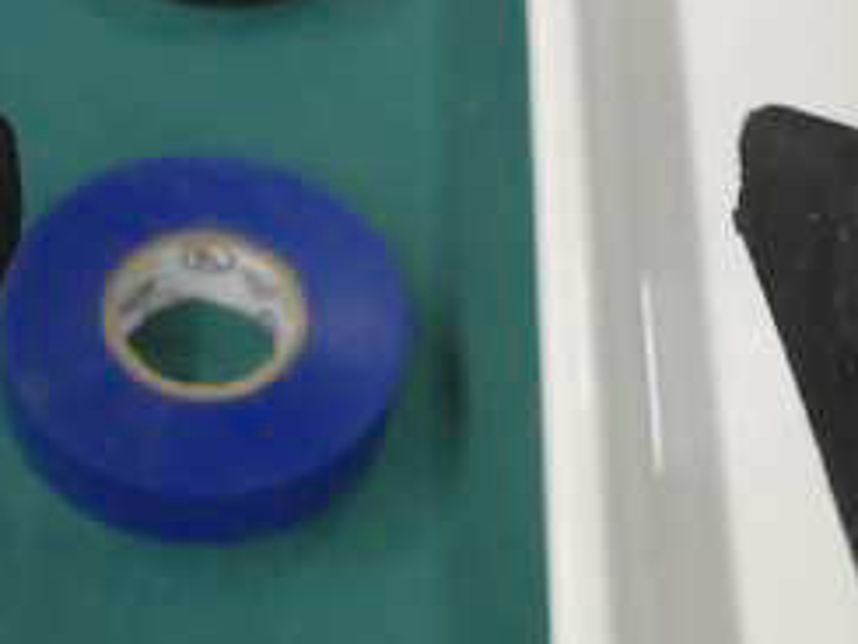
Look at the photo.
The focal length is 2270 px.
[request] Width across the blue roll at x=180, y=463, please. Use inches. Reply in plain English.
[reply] 2.8 inches, roughly.
